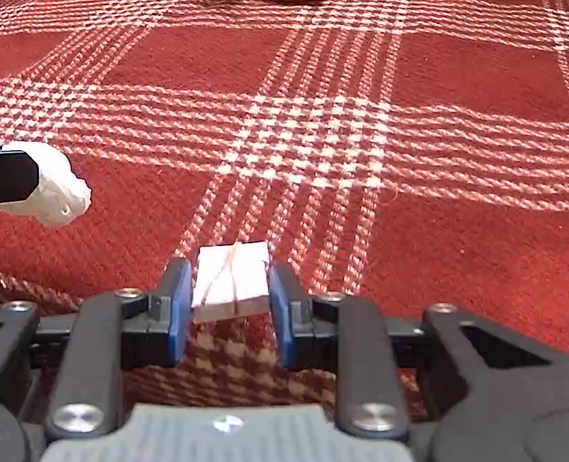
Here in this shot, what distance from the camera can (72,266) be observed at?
0.229 metres

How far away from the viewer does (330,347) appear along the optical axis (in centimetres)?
9.8

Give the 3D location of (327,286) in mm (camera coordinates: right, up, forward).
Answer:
(18, -23, 207)

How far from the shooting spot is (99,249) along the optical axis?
0.235m

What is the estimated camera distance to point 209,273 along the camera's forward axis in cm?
14.4

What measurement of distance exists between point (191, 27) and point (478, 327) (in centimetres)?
36.6

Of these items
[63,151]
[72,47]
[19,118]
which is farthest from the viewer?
[72,47]

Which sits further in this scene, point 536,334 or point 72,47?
point 72,47

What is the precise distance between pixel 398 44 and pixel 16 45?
1.148 feet

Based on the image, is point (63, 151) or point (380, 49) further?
point (380, 49)

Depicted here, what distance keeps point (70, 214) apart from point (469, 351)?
173mm

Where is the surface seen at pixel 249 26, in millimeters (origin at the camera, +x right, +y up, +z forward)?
(-26, 160, 379)

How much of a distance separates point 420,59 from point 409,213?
0.142m

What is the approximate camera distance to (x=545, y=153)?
0.814ft

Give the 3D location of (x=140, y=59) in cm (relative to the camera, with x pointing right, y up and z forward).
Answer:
(-10.8, 12.7, 35.8)

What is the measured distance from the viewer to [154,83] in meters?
0.332

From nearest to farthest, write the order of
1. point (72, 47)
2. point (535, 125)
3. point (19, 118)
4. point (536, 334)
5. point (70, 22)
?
point (536, 334) → point (535, 125) → point (19, 118) → point (72, 47) → point (70, 22)

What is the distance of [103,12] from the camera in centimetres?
43.4

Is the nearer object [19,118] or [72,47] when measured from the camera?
[19,118]

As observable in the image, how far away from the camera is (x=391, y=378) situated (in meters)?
0.073

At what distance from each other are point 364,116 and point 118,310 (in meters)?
0.219

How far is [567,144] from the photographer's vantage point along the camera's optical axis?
0.250 meters

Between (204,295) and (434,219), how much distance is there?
0.129 meters
